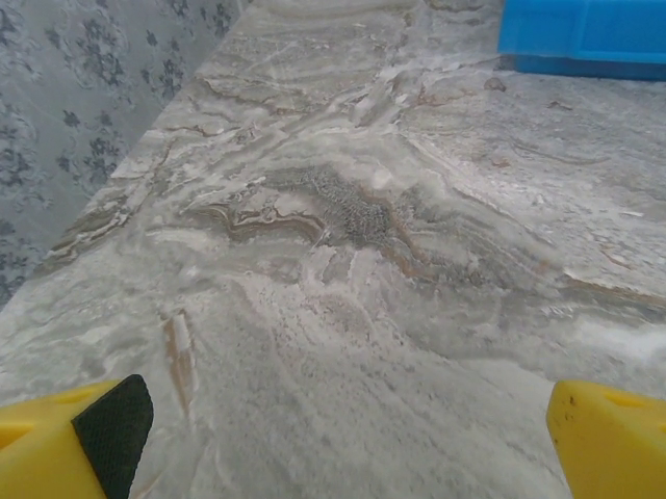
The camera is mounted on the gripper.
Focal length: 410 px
(1) Report fingertip-to-blue bin at (602, 38) range.
Solution: I estimate 24.9 cm.
